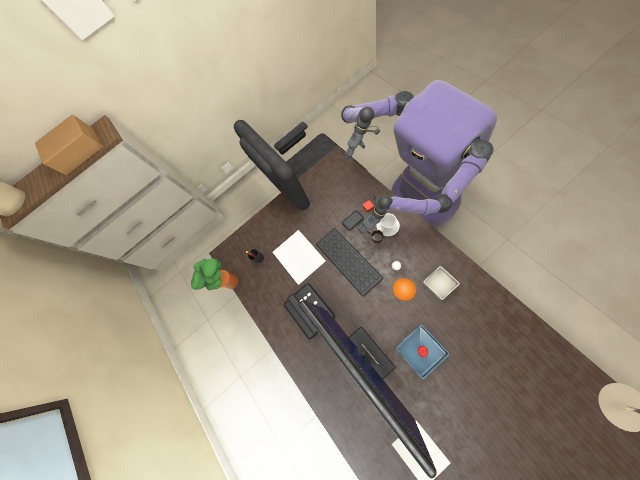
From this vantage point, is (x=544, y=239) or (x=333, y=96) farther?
(x=333, y=96)

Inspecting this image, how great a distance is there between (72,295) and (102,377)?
682mm

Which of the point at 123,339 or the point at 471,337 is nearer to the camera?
the point at 471,337

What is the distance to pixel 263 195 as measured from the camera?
2.714 m

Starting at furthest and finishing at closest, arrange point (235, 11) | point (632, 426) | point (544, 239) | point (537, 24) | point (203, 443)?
point (537, 24)
point (544, 239)
point (203, 443)
point (235, 11)
point (632, 426)

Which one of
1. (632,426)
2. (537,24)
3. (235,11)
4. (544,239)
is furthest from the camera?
(537,24)

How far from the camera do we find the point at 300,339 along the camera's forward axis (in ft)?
4.777

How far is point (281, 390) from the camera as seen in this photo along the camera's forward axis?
6.806 feet

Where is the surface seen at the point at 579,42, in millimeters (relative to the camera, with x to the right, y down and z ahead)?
(2551, -1941, 2546)

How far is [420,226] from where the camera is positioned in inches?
60.06

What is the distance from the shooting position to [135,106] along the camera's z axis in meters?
1.779

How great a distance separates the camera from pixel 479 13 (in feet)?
9.580

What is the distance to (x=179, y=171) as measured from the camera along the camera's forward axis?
2.334 metres

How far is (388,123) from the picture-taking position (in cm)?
269.0

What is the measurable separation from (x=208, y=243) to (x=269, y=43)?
6.105ft

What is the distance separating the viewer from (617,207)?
201.3 cm

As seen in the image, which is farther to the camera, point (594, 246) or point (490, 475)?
point (594, 246)

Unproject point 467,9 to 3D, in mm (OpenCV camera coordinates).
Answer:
(1694, -2648, 2975)

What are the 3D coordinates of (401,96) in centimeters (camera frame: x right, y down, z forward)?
(45.2, -79.6, 143.7)

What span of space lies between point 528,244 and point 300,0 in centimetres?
259.5

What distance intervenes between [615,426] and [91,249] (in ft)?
10.333

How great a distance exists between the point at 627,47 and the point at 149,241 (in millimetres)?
4718

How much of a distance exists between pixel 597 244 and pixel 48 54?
3.728m
